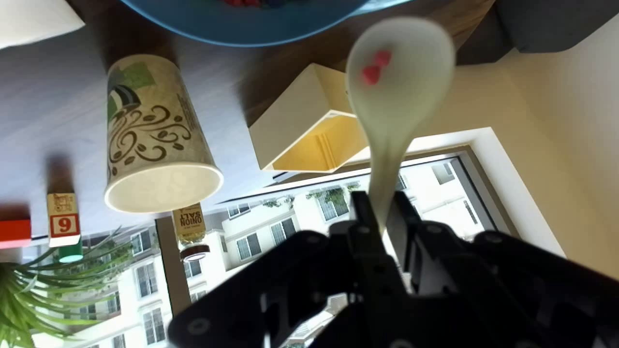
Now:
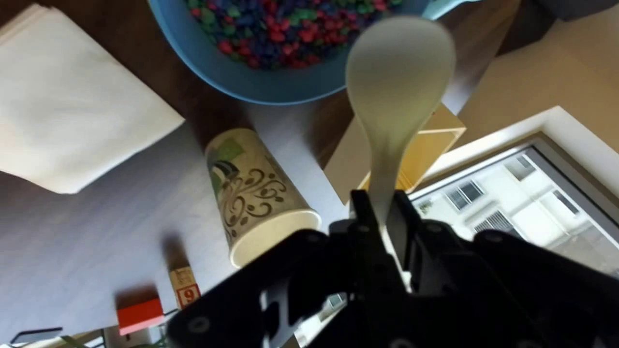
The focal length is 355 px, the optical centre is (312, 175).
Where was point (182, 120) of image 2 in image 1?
[80, 24]
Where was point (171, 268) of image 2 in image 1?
[50, 190]
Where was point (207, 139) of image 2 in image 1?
[115, 58]
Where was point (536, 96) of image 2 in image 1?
[475, 113]
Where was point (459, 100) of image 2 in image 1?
hidden
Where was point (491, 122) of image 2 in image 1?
[430, 125]
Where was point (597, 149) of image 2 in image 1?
[508, 175]
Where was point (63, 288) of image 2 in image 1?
out of view
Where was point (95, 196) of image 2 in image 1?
out of view
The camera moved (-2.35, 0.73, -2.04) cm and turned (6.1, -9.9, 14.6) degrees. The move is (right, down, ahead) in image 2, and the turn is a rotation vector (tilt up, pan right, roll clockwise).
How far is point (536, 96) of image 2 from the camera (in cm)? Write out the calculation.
In image 1: (475, 113)
Lens distortion: small
Corrected for the turn = (475, 113) rotated by (-6.1, 9.9, -14.6) degrees = (533, 97)
Parallax in x = 533 - 536 = -3 px, too small to triangulate
Depth by eye: about 125.1 cm
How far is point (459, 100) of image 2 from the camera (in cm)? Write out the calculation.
In image 1: hidden, so can't triangulate
Depth by eye: about 51.6 cm
